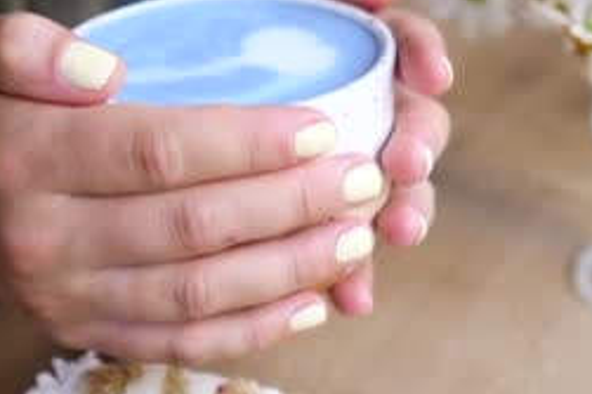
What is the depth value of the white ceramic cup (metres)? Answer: approximately 0.532m
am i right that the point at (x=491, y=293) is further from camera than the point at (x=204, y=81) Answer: yes
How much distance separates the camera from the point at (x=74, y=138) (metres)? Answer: approximately 0.521m
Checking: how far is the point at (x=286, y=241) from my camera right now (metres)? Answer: approximately 0.550m
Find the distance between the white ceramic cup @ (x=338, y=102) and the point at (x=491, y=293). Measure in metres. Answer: approximately 0.219m
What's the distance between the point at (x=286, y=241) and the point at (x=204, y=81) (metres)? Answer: approximately 0.056m
